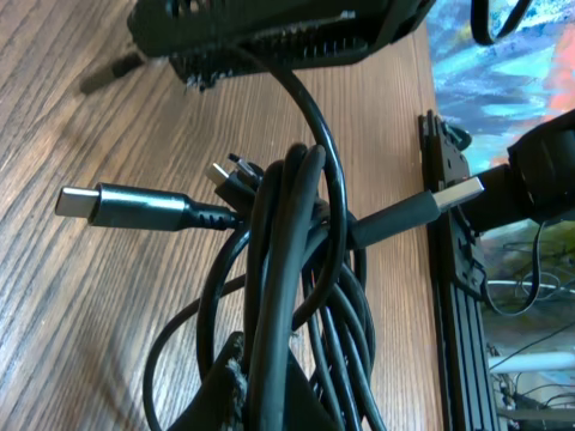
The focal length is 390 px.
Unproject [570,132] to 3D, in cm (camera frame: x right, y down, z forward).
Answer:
(24.6, -7.3, 35.1)

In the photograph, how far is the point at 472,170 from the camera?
1224mm

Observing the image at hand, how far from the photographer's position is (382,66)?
520 millimetres

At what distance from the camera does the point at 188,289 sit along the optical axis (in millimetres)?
212

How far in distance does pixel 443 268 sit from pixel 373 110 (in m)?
0.191

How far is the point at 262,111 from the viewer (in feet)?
1.021

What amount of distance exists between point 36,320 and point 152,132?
4.81 inches

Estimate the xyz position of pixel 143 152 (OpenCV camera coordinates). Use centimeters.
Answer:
(-8.4, -3.6, 22.1)

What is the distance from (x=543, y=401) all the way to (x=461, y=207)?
1.722 metres

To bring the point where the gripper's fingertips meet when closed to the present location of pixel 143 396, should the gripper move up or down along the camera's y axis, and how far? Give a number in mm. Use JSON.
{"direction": "down", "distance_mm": 50}

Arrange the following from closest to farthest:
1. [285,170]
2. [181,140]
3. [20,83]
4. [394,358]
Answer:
[285,170]
[20,83]
[181,140]
[394,358]

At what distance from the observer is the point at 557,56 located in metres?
0.911

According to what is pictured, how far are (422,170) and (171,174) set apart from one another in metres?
0.352

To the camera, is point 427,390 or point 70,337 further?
point 427,390

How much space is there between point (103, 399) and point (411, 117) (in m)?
0.486

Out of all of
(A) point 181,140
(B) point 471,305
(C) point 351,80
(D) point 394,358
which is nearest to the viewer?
(A) point 181,140

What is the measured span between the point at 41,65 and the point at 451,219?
384 mm

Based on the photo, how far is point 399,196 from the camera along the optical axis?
1.390ft

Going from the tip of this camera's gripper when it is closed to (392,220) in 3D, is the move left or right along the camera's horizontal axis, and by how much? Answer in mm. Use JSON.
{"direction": "right", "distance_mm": 40}

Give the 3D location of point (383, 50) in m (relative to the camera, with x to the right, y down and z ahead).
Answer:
(0.132, -0.226, 0.542)

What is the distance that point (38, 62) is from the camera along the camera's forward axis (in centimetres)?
19.5

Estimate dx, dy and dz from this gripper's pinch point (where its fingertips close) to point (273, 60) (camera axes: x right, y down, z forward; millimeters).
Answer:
(1, -93, 54)

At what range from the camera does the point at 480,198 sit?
0.405 metres

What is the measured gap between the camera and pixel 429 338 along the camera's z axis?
370mm

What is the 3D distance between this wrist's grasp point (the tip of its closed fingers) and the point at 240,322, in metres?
0.138

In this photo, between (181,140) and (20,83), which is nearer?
(20,83)
